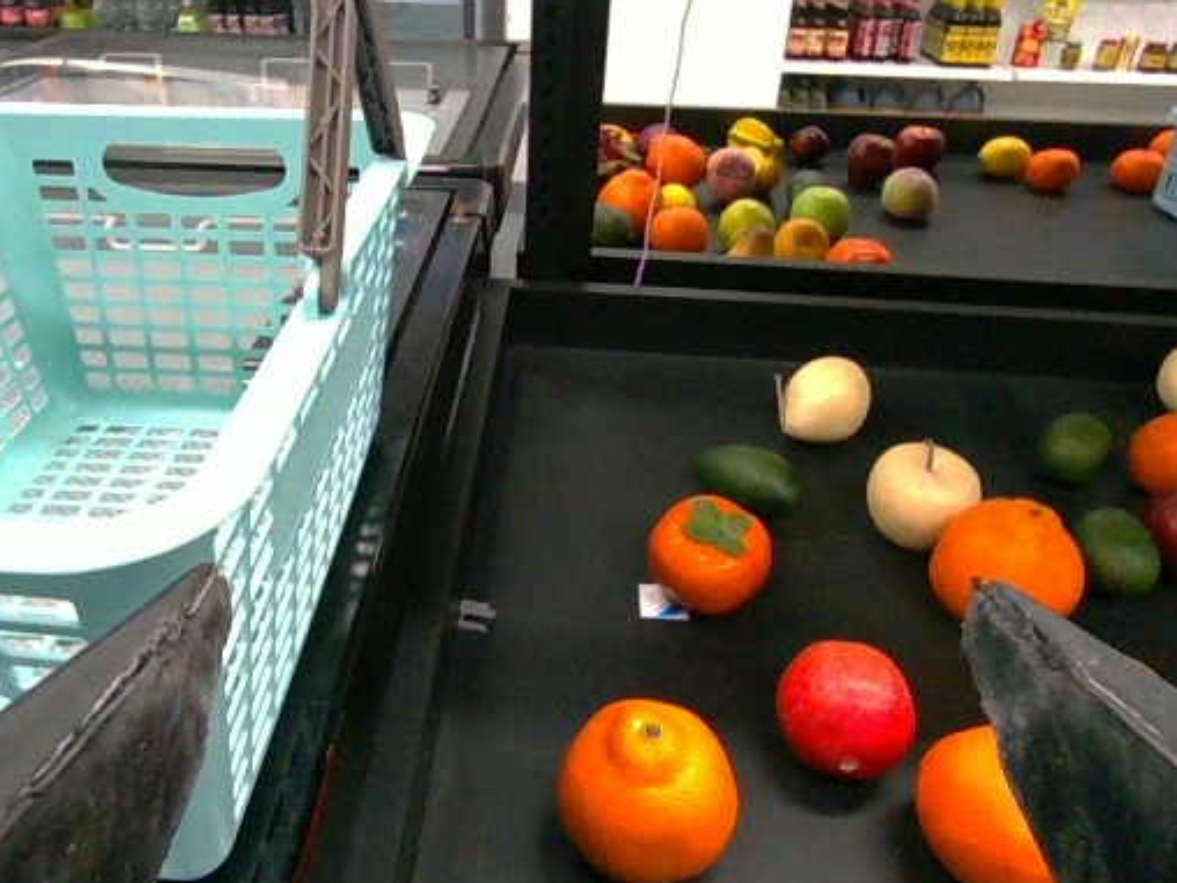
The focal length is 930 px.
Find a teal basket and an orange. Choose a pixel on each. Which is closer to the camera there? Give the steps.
Teal basket: pixel (68, 388), depth ≈ 56.2 cm
Orange: pixel (645, 786), depth ≈ 45.8 cm
Depths: 45.8 < 56.2
Closer to the camera: orange
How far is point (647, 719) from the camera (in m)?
0.475
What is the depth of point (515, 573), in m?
0.698
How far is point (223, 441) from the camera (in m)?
0.243
